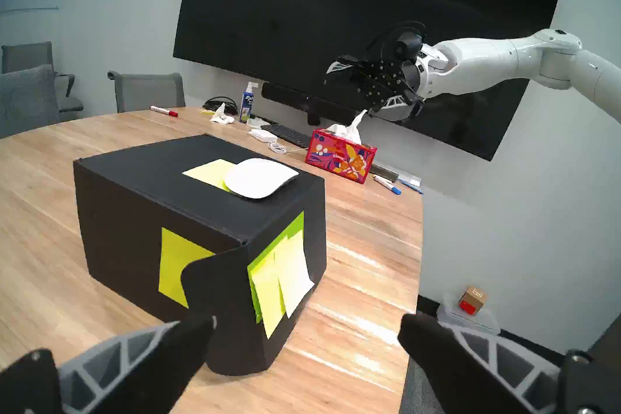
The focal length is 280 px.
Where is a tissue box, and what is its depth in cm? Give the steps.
Position in the image: (331, 152)
Opposite edges: (310, 144), (370, 166)
Apparent size = sqrt((370 - 310)^2 + (166 - 144)^2) = 64 px
Physical size ≈ 22.5 cm
Depth = focal length * physical size / apparent size = 280 * 22.5 / 64 = 98.4 cm
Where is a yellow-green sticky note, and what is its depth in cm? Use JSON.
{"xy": [179, 253], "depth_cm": 25.2}
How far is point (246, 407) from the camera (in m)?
0.262
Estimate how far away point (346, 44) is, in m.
1.112
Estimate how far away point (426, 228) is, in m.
1.477
